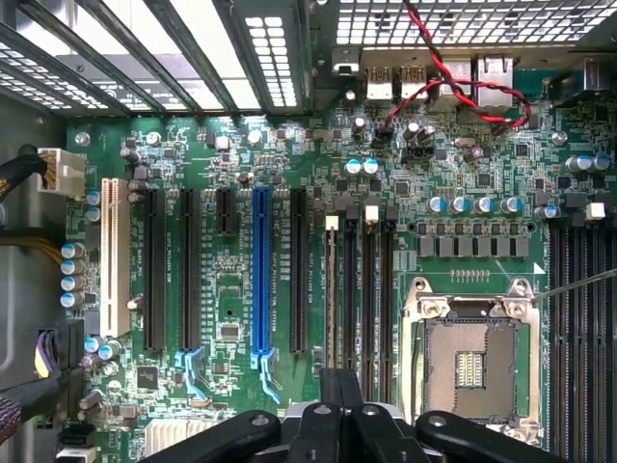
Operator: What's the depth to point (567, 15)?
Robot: It's roughly 15.3 cm from the lens.
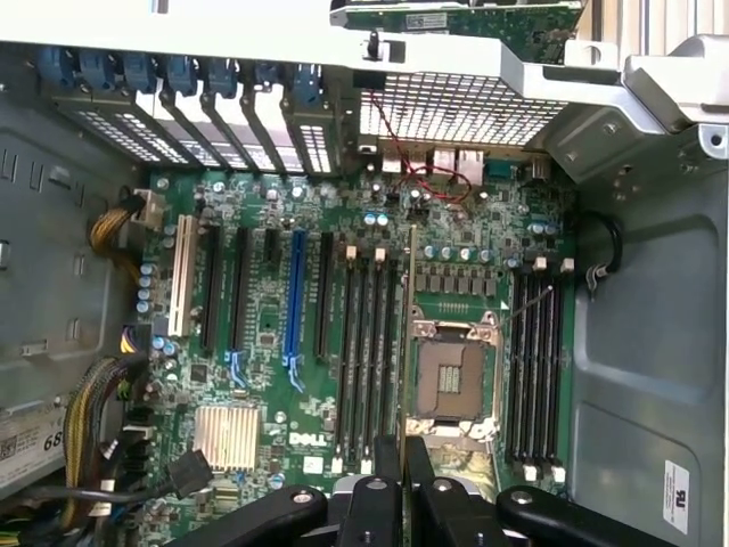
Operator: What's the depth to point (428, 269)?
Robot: It's roughly 33.6 cm from the lens.
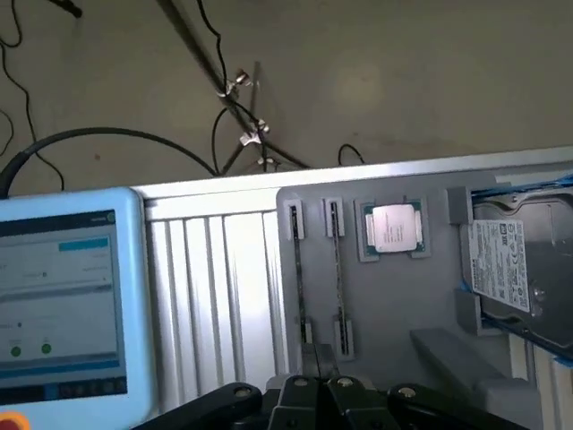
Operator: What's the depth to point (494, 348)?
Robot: It's roughly 33.0 cm from the lens.
